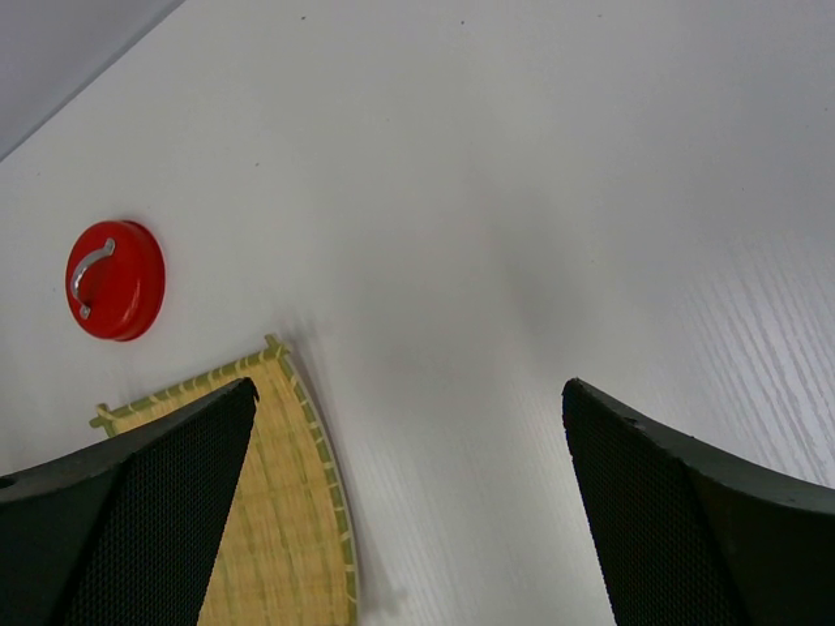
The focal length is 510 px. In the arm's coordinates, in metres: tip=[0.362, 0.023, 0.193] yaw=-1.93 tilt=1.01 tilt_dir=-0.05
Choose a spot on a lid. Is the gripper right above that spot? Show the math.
Lid: at (115, 279)
Going straight down, the gripper lands at: (533, 368)
Offset right in the image ≈ -0.351 m
Offset up in the image ≈ 0.069 m
Image right, in the arm's axes = (cos(yaw), sin(yaw)) = (cos(-1.93), sin(-1.93)) = (-0.352, -0.936)
Image up, in the arm's axes = (-sin(yaw), cos(yaw)) = (0.936, -0.352)
Move = offset right × image right + offset up × image up = -0.351 × (-0.352, -0.936) + 0.069 × (0.936, -0.352) = (0.188, 0.304) m
Goal = tip + move = (0.362, 0.023) + (0.188, 0.304) = (0.550, 0.327) m
Length of the move = √(0.188² + 0.304²) = 0.357 m
Lined up (within 0.02 m)? 0.357 ≥ 0.02, so no
